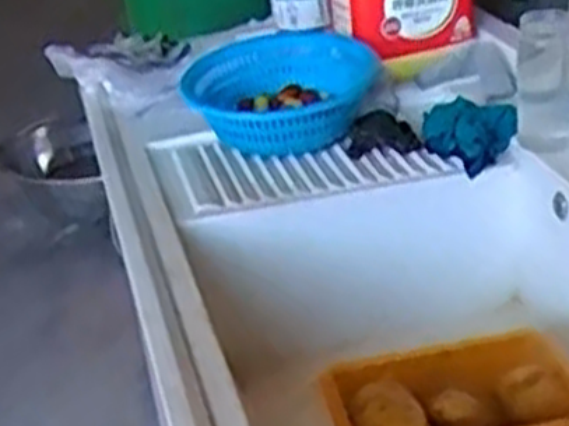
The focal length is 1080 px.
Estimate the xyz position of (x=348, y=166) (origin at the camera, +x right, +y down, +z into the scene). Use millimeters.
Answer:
(83, -59, 1389)

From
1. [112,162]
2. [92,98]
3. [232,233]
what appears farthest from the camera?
[92,98]

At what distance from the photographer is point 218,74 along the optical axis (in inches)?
57.70

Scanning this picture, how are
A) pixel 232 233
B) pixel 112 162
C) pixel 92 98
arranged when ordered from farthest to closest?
pixel 92 98 → pixel 112 162 → pixel 232 233

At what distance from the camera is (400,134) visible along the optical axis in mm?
1381

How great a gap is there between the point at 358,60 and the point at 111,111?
390mm

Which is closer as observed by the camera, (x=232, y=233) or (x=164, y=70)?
(x=232, y=233)

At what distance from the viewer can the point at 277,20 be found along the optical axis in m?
1.740

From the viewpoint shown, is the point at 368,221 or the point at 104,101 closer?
the point at 368,221

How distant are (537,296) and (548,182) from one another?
15.6cm

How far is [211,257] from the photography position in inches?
50.38

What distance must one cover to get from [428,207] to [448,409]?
356mm

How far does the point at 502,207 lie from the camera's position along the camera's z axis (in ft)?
4.413

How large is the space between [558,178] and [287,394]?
433mm

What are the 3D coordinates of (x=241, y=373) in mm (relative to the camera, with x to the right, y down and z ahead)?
(-53, 197, 1328)

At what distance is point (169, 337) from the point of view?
0.970 m

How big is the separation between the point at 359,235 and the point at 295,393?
0.699ft

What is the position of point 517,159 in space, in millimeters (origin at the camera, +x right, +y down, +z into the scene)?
(287, -65, 1322)

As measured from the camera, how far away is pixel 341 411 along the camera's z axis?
105.1 centimetres

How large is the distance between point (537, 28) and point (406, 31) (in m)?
0.301

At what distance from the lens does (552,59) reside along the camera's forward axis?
4.074 feet

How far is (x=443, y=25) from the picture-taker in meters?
1.531

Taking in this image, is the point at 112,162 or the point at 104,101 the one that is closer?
the point at 112,162
